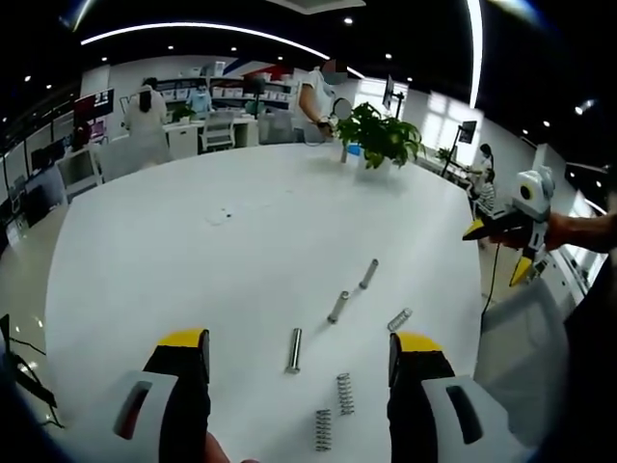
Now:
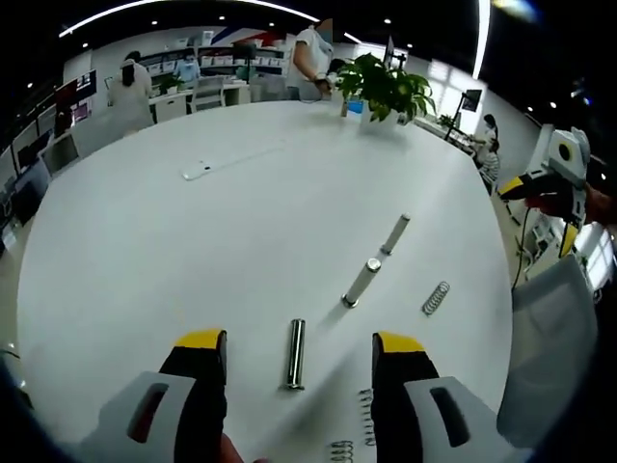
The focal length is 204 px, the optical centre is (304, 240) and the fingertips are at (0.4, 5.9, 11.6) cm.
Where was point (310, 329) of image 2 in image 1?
[304, 337]
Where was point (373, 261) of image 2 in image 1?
[345, 292]
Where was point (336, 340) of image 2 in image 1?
[322, 344]
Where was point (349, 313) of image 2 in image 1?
[332, 328]
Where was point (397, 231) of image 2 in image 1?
[371, 271]
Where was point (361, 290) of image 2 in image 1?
[338, 312]
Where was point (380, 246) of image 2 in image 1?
[359, 281]
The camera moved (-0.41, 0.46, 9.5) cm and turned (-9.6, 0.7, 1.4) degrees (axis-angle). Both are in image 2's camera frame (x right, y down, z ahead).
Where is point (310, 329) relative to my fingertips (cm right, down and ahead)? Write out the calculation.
In image 1: (304, 337)
Lens distortion: too large to triangulate
Depth by eye ≈ 15.9 cm
Right of the camera ≈ 0.6 cm
Down from the camera ≈ 7.4 cm
From the fingertips = (right, down, depth) - fingertips = (0.6, 7.4, 15.9) - (0.4, 5.9, 11.6) = (0.2, 1.5, 4.3) cm
Between the fingers? no
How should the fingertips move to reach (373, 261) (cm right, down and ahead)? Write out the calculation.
In image 1: (345, 292)
Lens distortion: small
Without the rotation = (345, 292) rotated by (9.6, -0.7, -1.4) degrees = (342, 256)
Parallax in x = 342 - 373 = -31 px
Pixels from centre = 342 - 304 = 38 px
Depth = (focal length * move right - pixels from centre * move ahead) / parallax = (204 * (-0.41) - 38 * 9.5) / (-31) = (-83.64 - 361) / (-31) = -444.64 / (-31) = 14.3 cm
Right of the camera ≈ 5.1 cm
Down from the camera ≈ 1.6 cm
From the fingertips = (right, down, depth) - fingertips = (5.1, 1.6, 14.3) - (0.4, 5.9, 11.6) = (4.7, -4.3, 2.7) cm
Between the fingers? no
